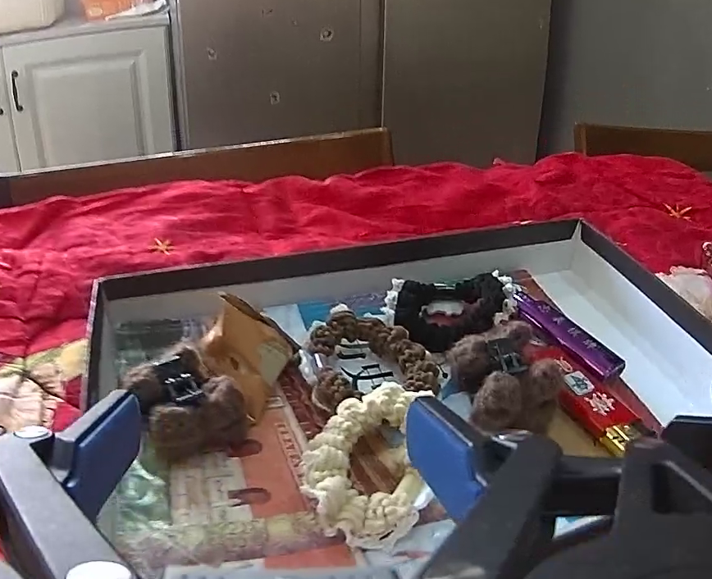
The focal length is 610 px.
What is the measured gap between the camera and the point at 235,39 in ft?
3.954

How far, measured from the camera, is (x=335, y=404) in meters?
0.278

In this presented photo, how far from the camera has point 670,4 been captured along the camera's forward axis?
3.630 feet

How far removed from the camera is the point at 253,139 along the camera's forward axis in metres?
1.330

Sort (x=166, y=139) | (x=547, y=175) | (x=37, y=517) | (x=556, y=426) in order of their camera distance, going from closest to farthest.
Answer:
(x=37, y=517) < (x=556, y=426) < (x=547, y=175) < (x=166, y=139)

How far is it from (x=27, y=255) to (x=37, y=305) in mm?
65

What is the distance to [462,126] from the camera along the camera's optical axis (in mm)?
1469

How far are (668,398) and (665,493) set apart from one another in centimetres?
25.7

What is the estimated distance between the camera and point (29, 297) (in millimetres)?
359

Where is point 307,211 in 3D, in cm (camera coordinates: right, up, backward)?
(-3.8, 6.2, -48.1)

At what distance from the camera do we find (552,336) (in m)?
0.333

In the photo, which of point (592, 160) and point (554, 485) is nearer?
point (554, 485)

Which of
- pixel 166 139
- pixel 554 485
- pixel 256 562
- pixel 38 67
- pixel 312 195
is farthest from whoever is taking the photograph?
pixel 166 139

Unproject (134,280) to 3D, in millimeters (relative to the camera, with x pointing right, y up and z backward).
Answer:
(-123, 4, -324)

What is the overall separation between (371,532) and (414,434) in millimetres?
103

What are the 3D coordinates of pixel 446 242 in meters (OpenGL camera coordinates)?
(0.057, 0.029, -0.381)

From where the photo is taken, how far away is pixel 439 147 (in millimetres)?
1477

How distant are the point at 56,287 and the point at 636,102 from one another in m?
1.337

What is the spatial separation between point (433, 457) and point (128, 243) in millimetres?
350

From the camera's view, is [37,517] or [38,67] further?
[38,67]

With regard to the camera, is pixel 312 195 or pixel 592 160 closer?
pixel 312 195

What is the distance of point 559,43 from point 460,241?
1349 millimetres

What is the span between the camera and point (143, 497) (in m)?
0.236
